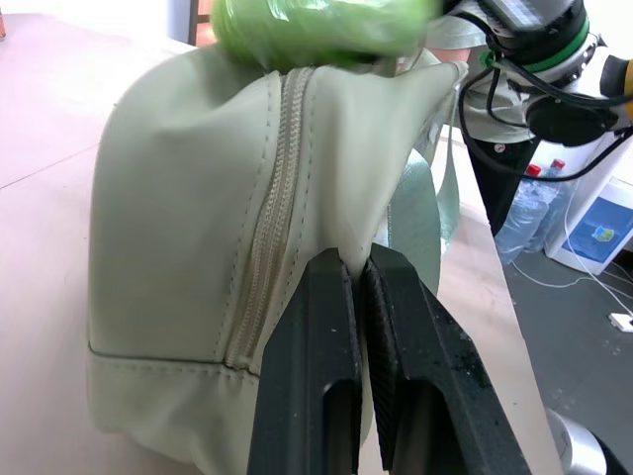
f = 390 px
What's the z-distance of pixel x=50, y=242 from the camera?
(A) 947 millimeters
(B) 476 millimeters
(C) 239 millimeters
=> C
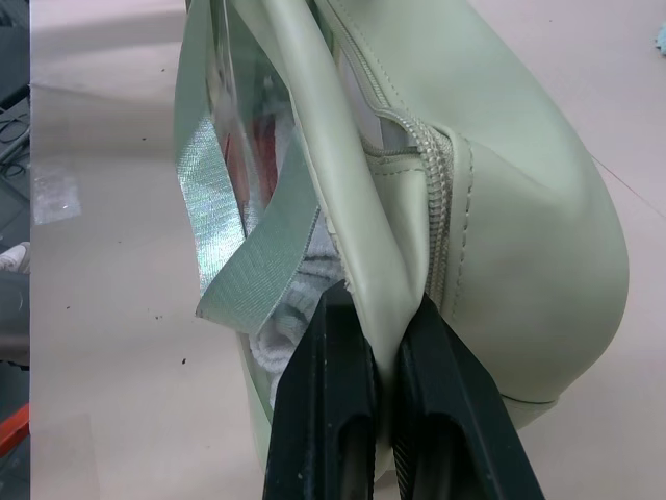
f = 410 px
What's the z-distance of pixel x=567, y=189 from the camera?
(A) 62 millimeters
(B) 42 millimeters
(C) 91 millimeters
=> C
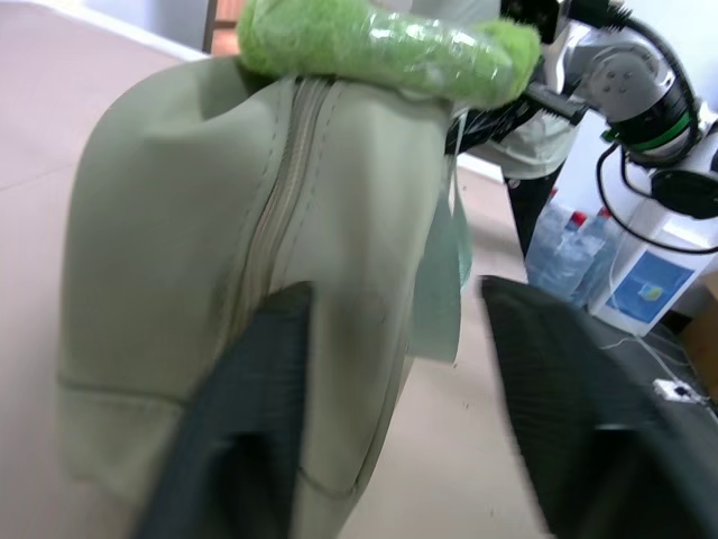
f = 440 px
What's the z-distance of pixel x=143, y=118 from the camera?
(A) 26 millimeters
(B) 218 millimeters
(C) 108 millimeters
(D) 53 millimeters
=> C
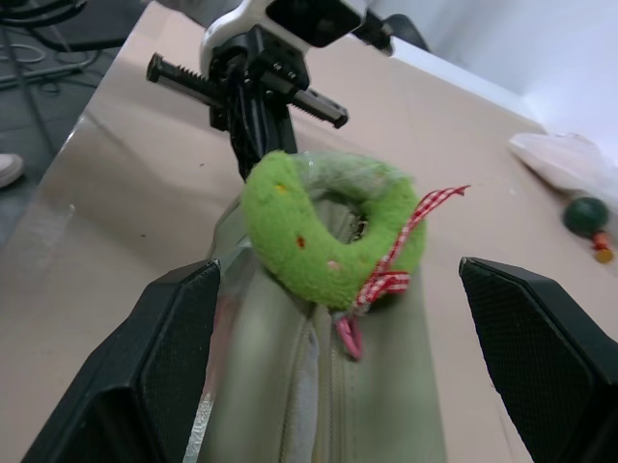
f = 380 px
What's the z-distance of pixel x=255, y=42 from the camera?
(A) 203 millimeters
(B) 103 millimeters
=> A
